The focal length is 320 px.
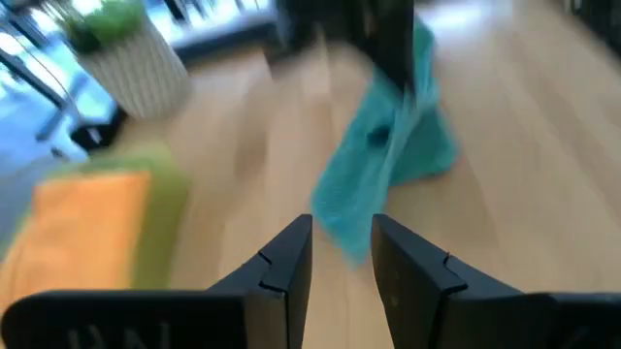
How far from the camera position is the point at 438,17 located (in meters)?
0.508

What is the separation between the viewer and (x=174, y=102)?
545 millimetres

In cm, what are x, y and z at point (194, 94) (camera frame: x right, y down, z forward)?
(-21.5, -15.1, 56.5)

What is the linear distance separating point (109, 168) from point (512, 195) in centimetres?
47.9

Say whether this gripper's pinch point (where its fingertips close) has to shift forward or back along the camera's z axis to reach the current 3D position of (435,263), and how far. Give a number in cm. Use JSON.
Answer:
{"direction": "back", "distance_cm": 4.0}

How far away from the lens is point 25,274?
0.326 m

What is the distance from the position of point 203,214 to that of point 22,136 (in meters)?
3.068

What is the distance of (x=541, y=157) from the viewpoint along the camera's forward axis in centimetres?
32.2

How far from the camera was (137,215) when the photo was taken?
13.24 inches

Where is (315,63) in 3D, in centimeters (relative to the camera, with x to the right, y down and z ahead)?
(0.4, -19.1, 52.2)

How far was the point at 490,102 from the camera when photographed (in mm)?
380

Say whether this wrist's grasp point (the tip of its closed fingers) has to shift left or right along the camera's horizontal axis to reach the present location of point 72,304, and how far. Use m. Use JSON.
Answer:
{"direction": "left", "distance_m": 0.037}

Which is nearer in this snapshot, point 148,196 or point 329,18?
point 329,18

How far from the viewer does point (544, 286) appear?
256 millimetres

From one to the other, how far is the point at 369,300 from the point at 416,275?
0.775 ft

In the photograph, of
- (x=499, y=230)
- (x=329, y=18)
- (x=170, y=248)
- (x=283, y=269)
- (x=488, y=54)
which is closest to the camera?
(x=283, y=269)

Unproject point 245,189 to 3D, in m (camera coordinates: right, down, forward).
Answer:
(-0.087, 0.015, 0.403)

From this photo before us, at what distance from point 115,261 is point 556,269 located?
404 millimetres

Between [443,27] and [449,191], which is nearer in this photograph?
[449,191]

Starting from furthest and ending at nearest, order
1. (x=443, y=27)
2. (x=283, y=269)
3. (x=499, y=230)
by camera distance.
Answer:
(x=443, y=27) → (x=499, y=230) → (x=283, y=269)

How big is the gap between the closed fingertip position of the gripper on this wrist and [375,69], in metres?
0.182

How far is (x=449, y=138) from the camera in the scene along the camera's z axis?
1.168 ft

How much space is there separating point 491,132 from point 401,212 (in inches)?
5.68

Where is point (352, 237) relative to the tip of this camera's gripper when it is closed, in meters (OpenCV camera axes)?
(0.029, 0.041, 0.205)

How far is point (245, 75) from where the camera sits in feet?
1.826

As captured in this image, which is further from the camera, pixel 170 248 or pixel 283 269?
pixel 170 248

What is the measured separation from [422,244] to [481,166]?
299 mm
